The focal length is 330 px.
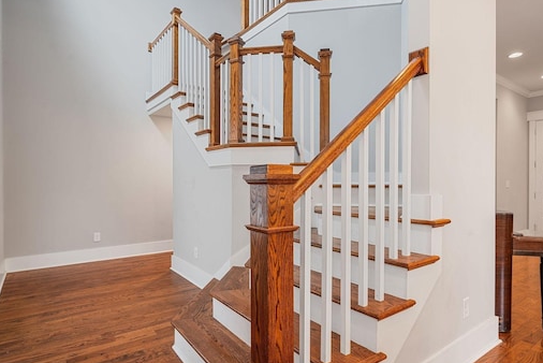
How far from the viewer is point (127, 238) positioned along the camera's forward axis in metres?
4.45

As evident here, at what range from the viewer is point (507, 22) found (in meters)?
3.80

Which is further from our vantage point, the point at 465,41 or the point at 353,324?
the point at 465,41

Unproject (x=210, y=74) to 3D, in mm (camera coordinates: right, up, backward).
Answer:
(-586, 1019, -3145)

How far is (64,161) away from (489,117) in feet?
14.4

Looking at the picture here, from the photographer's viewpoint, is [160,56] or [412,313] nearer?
[412,313]

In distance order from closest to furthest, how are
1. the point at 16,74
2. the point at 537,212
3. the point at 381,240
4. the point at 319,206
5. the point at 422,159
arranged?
the point at 381,240 → the point at 422,159 → the point at 319,206 → the point at 16,74 → the point at 537,212

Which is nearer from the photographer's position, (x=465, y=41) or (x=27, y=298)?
(x=465, y=41)

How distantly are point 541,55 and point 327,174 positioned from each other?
16.7ft

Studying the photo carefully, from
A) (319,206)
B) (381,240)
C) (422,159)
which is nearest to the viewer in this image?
(381,240)

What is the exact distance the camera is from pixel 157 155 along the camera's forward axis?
4.75 metres

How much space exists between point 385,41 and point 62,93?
385cm

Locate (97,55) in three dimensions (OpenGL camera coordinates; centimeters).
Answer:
(-232, 167, -430)

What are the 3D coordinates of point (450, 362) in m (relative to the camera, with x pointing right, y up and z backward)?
(0.95, -0.97, -1.77)

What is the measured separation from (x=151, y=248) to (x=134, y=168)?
46.4 inches

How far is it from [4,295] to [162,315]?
162cm

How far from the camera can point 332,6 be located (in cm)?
368

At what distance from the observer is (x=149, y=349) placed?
2014 mm

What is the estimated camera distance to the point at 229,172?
2.83 metres

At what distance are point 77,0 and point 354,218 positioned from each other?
4.48 metres

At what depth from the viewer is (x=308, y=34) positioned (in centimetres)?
377

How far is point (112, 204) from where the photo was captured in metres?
4.35

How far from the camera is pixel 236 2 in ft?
19.2
